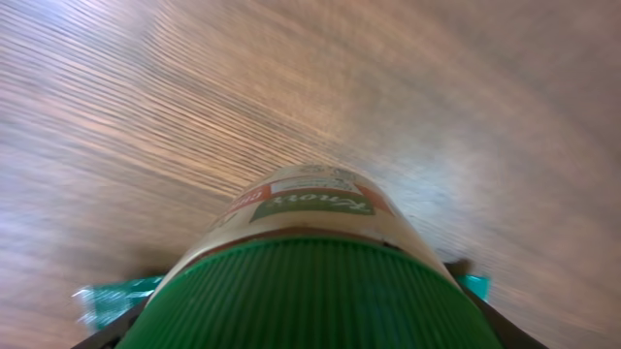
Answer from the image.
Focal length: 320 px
estimated 3D distance, the point at <40, 99> to the point at <333, 128> - 164 mm.
3D dist the point at <432, 164> to the point at <180, 142> - 174 mm.
range to the point at <180, 142> - 189 mm.
the point at <200, 80> camera depth - 180 mm.
camera range to the point at <432, 164> - 233 mm.
estimated depth of the point at <20, 115> - 166 mm.
the point at <40, 99> distance to camera - 166 mm.
